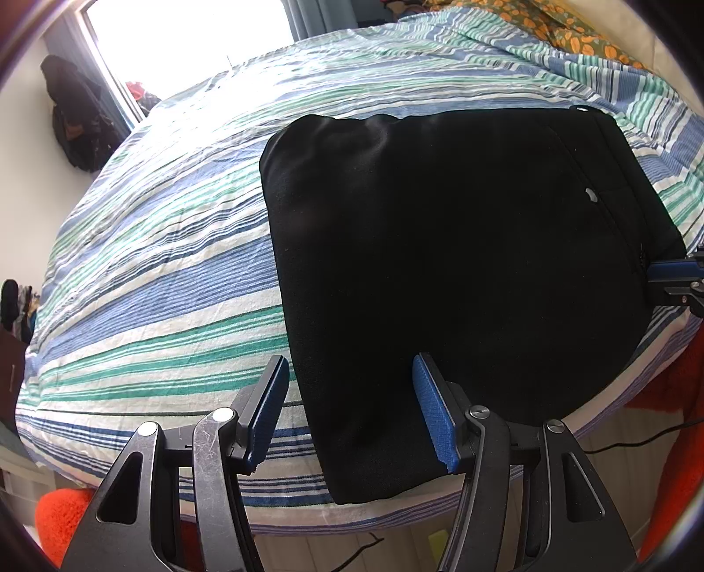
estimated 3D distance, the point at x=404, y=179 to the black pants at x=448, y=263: 54 mm.
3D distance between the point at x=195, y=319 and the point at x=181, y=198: 202 mm.
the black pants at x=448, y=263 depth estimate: 128 mm.
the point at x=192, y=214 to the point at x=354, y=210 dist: 207 mm.
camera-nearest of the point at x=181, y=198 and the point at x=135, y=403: The point at x=135, y=403.
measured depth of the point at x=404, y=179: 141 mm.
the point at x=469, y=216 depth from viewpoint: 134 mm.
